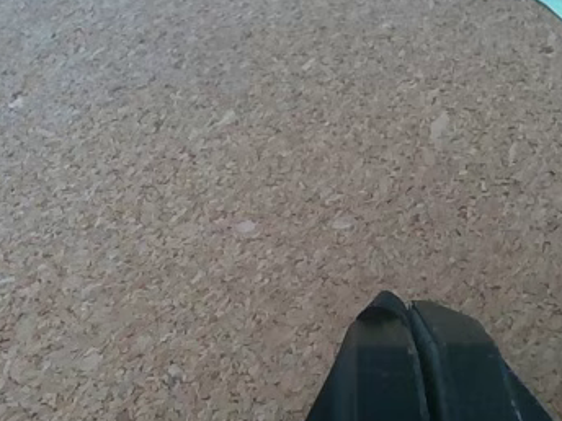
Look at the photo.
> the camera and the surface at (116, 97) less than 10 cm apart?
no
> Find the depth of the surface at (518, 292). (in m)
Somewhere near 0.105 m.
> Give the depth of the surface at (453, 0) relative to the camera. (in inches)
Looks like 6.7 in.
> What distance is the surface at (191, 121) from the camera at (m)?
It's roughly 0.158 m from the lens.
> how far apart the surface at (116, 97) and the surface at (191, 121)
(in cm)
I'd say 2.6 cm.
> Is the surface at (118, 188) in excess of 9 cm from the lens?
yes
